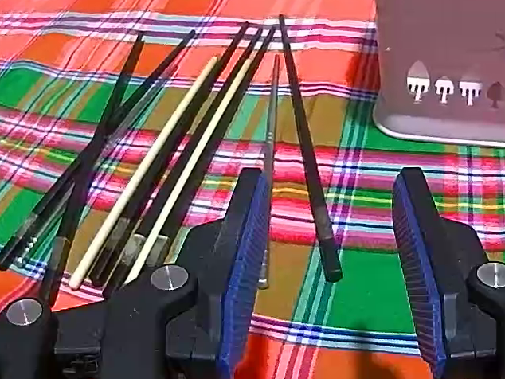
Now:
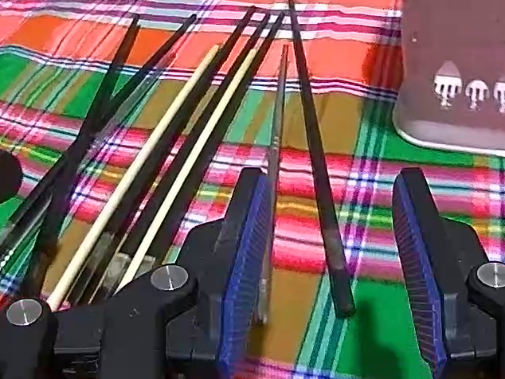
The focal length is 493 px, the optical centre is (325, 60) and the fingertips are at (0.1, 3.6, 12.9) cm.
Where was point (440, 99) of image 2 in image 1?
[414, 96]
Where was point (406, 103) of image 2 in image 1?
[384, 101]
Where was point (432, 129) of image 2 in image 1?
[408, 122]
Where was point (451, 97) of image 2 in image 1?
[422, 94]
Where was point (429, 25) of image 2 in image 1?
[399, 32]
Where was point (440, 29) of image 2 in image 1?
[408, 35]
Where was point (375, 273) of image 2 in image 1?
[360, 243]
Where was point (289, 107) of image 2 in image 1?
[281, 108]
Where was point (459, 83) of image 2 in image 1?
[428, 82]
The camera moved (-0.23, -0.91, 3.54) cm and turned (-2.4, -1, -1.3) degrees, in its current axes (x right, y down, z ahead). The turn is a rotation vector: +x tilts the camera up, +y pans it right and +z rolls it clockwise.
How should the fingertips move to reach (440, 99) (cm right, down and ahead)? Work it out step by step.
Match in image 1: (414, 96)
Lens distortion: small
With the camera's turn undone = (414, 96) rotated by (2.4, 1, 1.3) degrees = (422, 77)
Parallax in y = 77 - 99 = -22 px
Pixels from centre = 77 - 60 = 17 px
Depth = (focal length × move down - pixels from centre × move ahead) / parallax = (493 × (-0.91) - 17 × 3.54) / (-22) = (-448.63 - 60.18) / (-22) = -508.81 / (-22) = 23.1 cm
Right of the camera = (x - centre x) × depth / focal length = (440 - 325) × 23.1 / 493 = 5.4 cm
Down from the camera = (y - centre y) × depth / focal length = (99 - 60) × 23.1 / 493 = 1.8 cm
Offset = (right, down, depth) - fingertips = (5.4, 1.8, 23.1) - (0.1, 3.6, 12.9) = (5.3, -1.8, 10.2) cm
Would the fingertips close on that exact spot? no
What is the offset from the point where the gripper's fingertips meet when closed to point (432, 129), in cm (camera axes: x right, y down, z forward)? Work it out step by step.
Match in image 1: (408, 122)
Lens distortion: small
With the camera's turn undone = (408, 122) rotated by (2.4, 1, 1.3) degrees = (415, 103)
Parallax in y = 103 - 129 = -26 px
Pixels from centre = 103 - 60 = 43 px
Depth = (focal length × move down - pixels from centre × move ahead) / parallax = (493 × (-0.91) - 43 × 3.54) / (-26) = (-448.63 - 152.22) / (-26) = -600.85 / (-26) = 23.1 cm
Right of the camera = (x - centre x) × depth / focal length = (432 - 325) × 23.1 / 493 = 5.0 cm
Down from the camera = (y - centre y) × depth / focal length = (129 - 60) × 23.1 / 493 = 3.2 cm
Offset = (right, down, depth) - fingertips = (5.0, 3.2, 23.1) - (0.1, 3.6, 12.9) = (4.9, -0.4, 10.2) cm
Would the fingertips close on that exact spot? no
